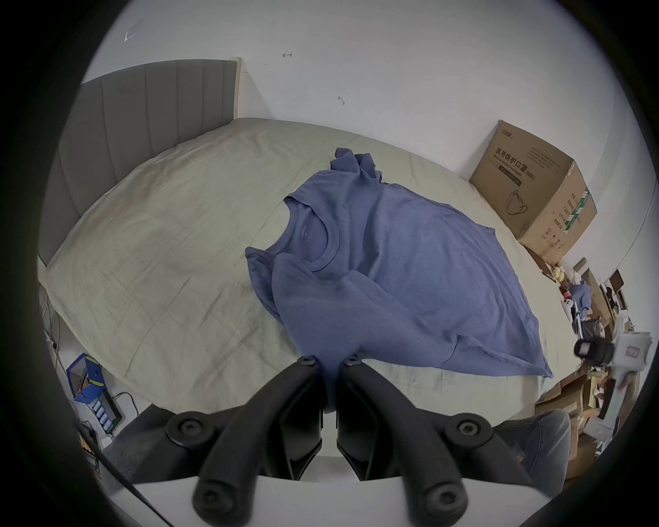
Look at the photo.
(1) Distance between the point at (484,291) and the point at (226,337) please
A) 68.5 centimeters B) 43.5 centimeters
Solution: B
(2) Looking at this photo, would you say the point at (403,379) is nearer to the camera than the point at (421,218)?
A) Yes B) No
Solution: A
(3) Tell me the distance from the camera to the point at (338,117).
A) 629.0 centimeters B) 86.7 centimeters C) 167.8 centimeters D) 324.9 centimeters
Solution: B
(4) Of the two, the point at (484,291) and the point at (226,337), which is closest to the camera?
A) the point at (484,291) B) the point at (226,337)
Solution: B
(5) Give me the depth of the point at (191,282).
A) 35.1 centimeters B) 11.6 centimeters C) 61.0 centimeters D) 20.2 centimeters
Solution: D
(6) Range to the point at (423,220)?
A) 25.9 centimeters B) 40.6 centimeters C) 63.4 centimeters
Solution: B
